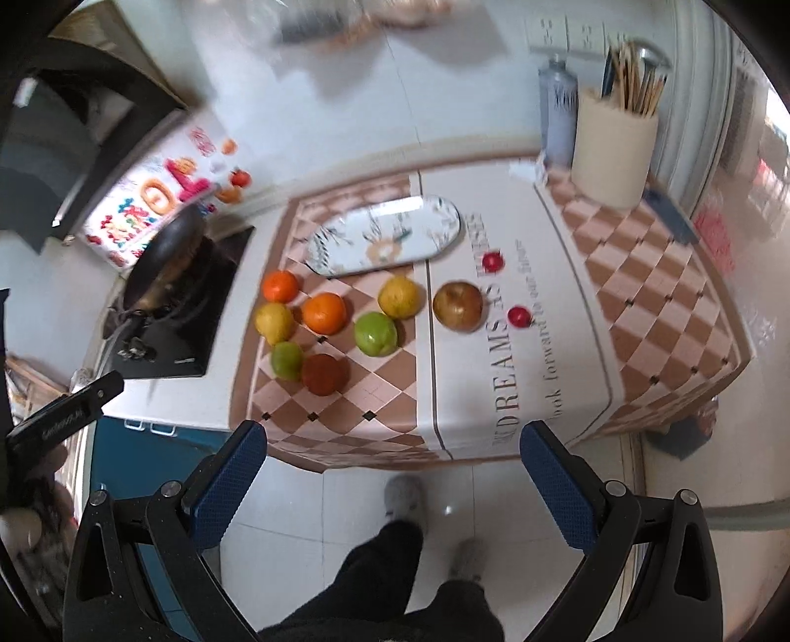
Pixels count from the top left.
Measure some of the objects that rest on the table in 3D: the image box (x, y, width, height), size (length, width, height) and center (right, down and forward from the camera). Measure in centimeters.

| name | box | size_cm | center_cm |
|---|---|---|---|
| brown round fruit | [433, 281, 51, 51] | [6.0, 5.1, 5.3] | [7.9, -1.2, 37.3] |
| small red fruit | [508, 306, 25, 22] | [3.2, 2.2, 1.6] | [15.9, -0.5, 36.5] |
| brown round fruit | [301, 354, 44, 43] | [5.0, 4.5, 4.5] | [-8.7, 7.4, 38.1] |
| green apple | [354, 312, 44, 45] | [5.0, 4.8, 4.6] | [-2.0, 2.3, 38.8] |
| green apple | [271, 341, 32, 40] | [4.2, 4.1, 4.9] | [-14.2, 6.0, 40.4] |
| yellow lemon | [378, 276, 44, 44] | [5.0, 4.8, 4.4] | [0.9, -2.5, 41.0] |
| small red fruit | [481, 250, 24, 24] | [3.1, 2.4, 1.6] | [14.0, -8.4, 41.9] |
| orange fruit | [302, 292, 45, 43] | [6.0, 4.9, 4.8] | [-9.7, -0.4, 42.9] |
| white rectangular plate | [305, 196, 156, 82] | [26.5, 14.8, 1.8] | [-2.3, -14.6, 50.9] |

